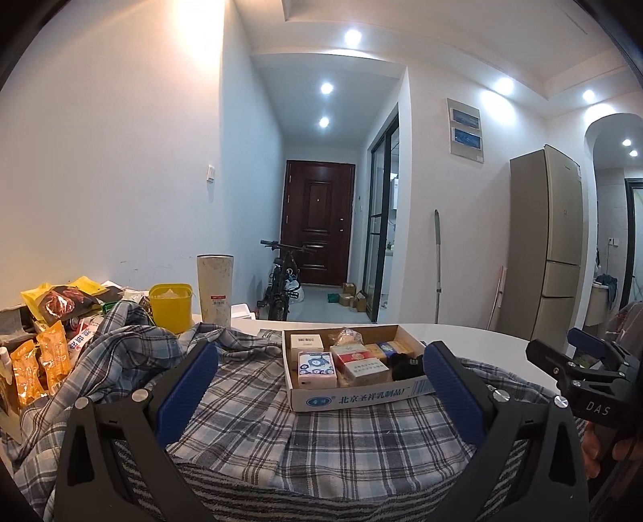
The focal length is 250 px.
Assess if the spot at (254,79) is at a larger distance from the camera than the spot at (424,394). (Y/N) Y
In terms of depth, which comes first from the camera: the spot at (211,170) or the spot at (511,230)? spot at (211,170)
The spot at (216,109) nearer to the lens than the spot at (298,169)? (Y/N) Y
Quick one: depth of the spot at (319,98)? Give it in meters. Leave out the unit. 2.27
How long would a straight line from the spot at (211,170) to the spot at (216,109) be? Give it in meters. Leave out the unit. 0.39
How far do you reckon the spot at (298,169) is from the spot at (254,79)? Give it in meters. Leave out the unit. 2.51
